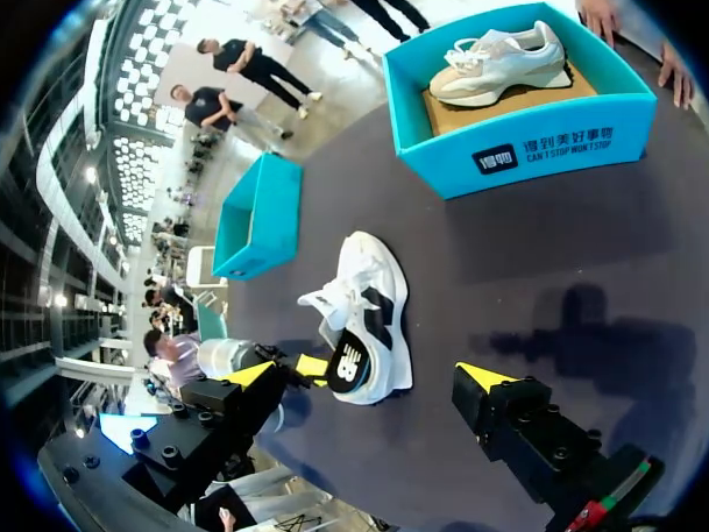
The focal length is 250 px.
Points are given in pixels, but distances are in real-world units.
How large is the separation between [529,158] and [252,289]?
2.807ft

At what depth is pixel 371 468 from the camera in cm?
36.7

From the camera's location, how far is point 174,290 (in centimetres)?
323.5

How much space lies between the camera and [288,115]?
9.921ft

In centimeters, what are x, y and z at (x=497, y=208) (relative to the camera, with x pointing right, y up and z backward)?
(21.0, 8.7, -31.1)

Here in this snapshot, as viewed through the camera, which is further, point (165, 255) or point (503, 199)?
point (165, 255)

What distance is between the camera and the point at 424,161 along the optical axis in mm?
281

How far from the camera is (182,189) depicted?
537.6 cm

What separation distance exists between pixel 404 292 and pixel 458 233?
12.8cm

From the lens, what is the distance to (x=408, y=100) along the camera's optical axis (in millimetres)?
348

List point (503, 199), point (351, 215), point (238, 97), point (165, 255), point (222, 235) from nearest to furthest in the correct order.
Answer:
point (503, 199)
point (351, 215)
point (222, 235)
point (238, 97)
point (165, 255)

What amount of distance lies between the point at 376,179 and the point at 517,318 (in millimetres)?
373

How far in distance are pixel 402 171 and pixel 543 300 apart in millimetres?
339

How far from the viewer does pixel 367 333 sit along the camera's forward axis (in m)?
0.330

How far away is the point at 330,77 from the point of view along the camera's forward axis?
8.170 ft

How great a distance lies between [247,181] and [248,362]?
1.987 ft

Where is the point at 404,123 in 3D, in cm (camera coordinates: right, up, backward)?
(6.9, 20.4, -30.3)

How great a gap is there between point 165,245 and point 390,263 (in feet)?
22.570

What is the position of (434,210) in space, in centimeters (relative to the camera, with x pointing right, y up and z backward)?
(13.2, 9.4, -38.5)

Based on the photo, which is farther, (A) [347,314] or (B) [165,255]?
(B) [165,255]

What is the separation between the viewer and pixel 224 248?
2.703 feet

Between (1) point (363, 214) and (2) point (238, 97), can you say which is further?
(2) point (238, 97)

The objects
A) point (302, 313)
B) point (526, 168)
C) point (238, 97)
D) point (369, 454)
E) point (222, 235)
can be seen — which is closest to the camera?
point (526, 168)
